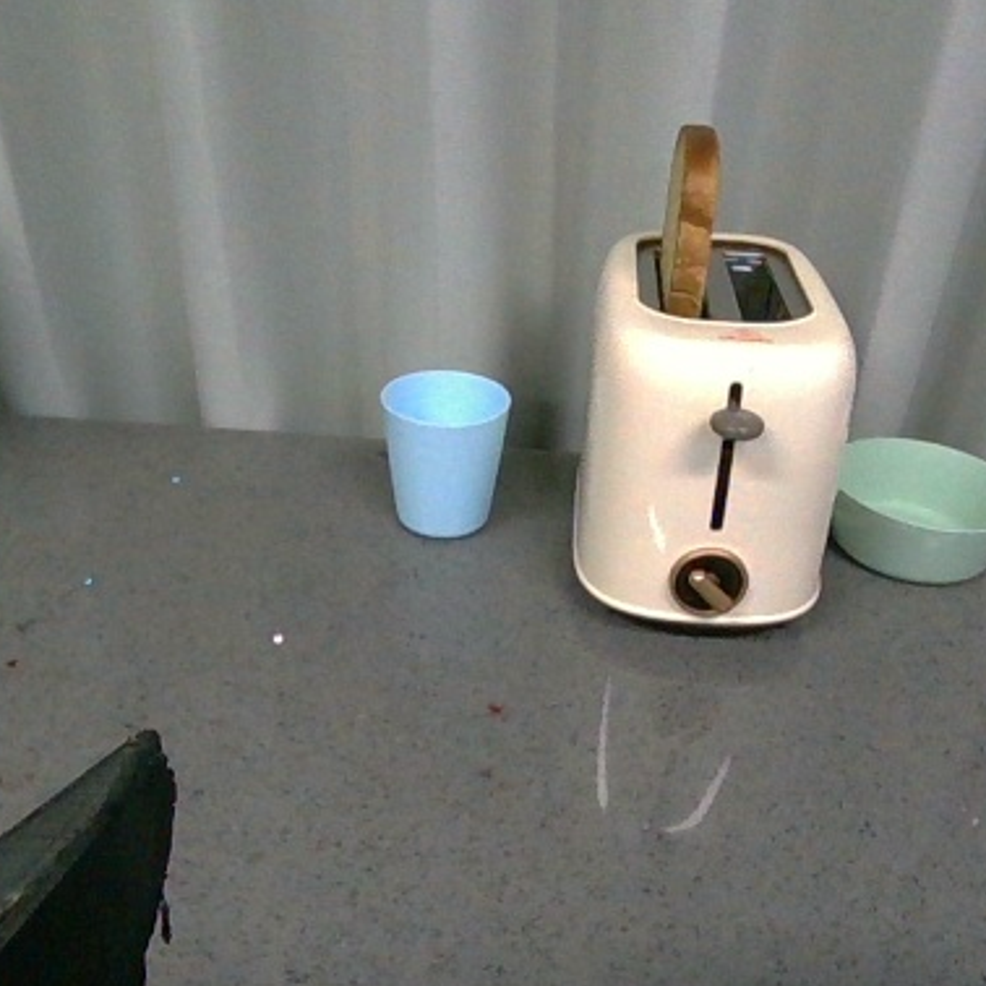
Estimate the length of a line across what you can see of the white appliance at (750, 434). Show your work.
Actual size: about 12.5 cm
Endpoints: (590, 417), (844, 444)
Apparent size = sqrt((844 - 590)^2 + (444 - 417)^2) = 255 px
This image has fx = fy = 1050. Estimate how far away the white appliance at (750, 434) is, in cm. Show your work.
Depth = focal length * actual size / apparent size = 1050 * 12.5 / 255 = 51.5 cm
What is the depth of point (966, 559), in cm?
61.4
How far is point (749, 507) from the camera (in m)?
0.51
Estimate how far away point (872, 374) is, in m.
0.71
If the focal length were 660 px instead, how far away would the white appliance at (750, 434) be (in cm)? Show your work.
Depth = focal length * actual size / apparent size = 660 * 12.5 / 255 = 32.4 cm
